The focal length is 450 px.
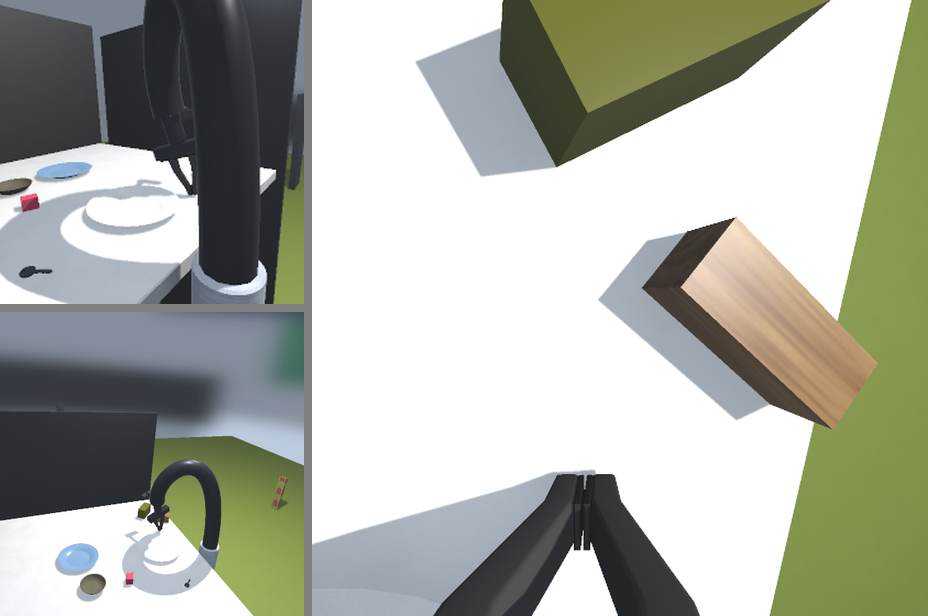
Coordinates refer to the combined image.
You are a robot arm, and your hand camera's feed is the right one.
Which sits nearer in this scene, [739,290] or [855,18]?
[739,290]

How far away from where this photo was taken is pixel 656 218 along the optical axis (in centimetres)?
17.6

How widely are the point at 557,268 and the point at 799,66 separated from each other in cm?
13.8

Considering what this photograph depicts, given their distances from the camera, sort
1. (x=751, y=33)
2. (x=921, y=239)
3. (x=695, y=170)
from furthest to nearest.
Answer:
(x=921, y=239)
(x=695, y=170)
(x=751, y=33)

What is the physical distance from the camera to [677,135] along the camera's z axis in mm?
177

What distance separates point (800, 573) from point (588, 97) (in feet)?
4.909

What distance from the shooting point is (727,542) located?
19.1 cm

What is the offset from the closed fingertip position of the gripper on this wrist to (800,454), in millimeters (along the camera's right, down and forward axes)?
(94, -3, 35)

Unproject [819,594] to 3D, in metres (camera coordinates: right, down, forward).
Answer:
(0.575, 0.825, 1.283)

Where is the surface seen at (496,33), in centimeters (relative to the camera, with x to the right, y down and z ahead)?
(-4.3, -9.6, 15.6)

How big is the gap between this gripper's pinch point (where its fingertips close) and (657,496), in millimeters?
33

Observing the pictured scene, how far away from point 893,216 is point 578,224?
1425 mm

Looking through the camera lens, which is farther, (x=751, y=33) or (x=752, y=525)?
(x=752, y=525)

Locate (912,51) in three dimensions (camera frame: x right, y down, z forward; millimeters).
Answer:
(856, -749, 1305)

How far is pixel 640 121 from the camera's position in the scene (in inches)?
6.41

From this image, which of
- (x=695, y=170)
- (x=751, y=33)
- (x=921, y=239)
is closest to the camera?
(x=751, y=33)

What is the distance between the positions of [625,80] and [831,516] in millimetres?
1475

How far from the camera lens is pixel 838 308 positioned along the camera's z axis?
20.3 centimetres

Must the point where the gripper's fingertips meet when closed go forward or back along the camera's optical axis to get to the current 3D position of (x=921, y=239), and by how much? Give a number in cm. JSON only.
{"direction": "forward", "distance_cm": 117.8}

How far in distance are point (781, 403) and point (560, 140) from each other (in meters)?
0.131

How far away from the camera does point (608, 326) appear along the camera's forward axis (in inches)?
6.78

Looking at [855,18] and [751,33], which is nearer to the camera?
[751,33]

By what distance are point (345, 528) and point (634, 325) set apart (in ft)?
0.397

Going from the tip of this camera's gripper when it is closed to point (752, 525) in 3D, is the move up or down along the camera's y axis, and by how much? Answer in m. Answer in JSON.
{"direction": "down", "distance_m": 0.025}

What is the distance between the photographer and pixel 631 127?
0.164 meters

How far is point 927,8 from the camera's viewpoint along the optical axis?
1316 mm

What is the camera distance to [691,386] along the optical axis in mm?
183
